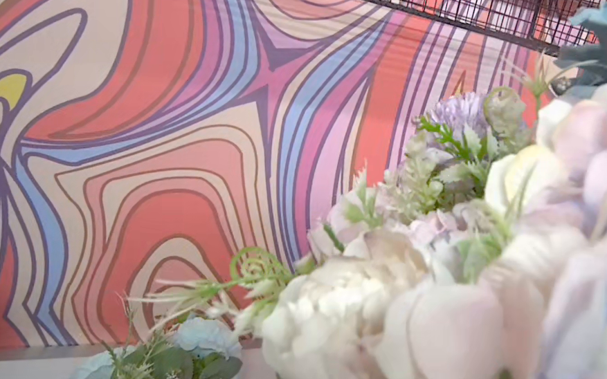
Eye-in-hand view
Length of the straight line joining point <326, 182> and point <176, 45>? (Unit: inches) 8.0 in
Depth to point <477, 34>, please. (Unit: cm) 51.9 cm
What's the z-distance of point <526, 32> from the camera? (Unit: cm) 51.9 cm
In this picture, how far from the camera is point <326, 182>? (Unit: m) 0.560 m
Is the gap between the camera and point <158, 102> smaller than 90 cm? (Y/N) Y
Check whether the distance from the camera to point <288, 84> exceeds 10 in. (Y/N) Y
